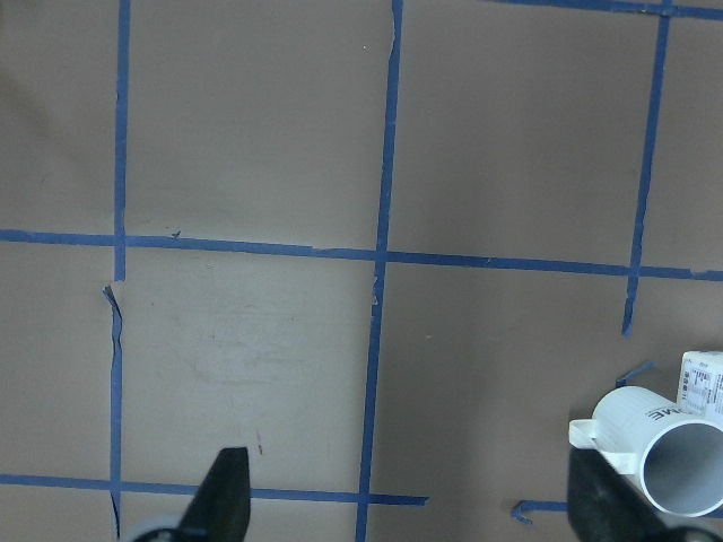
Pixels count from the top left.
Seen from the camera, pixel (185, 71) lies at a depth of 467 millimetres.
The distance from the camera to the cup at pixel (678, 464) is 470 millimetres.
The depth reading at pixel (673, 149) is 484 millimetres.
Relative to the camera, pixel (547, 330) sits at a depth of 499 millimetres.
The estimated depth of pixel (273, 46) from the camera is 466 millimetres.
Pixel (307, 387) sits 499 millimetres from the camera.
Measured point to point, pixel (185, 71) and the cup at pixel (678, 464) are 565 millimetres apart.
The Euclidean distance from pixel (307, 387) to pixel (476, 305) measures 178 millimetres.
